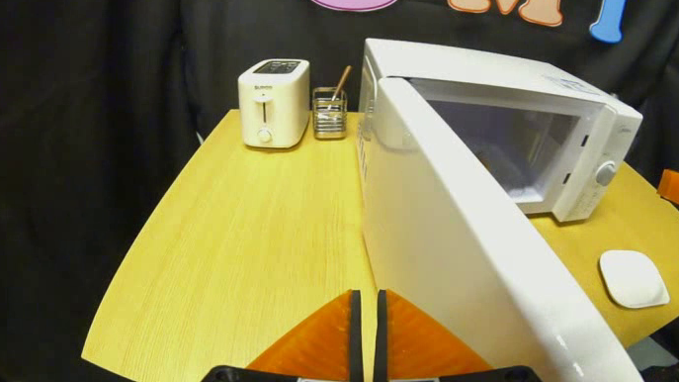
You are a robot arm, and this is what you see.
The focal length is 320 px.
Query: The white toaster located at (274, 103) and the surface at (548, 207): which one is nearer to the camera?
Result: The surface at (548, 207) is the nearer one.
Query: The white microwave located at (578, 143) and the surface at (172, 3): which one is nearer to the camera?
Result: The white microwave located at (578, 143) is the nearer one.
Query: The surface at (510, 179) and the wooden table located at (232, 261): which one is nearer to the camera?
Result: The wooden table located at (232, 261) is the nearer one.
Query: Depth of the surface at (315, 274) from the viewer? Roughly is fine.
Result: It's 15 in away.
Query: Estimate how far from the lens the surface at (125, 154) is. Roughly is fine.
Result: That's 24 in.
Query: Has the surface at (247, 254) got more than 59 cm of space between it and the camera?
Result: no
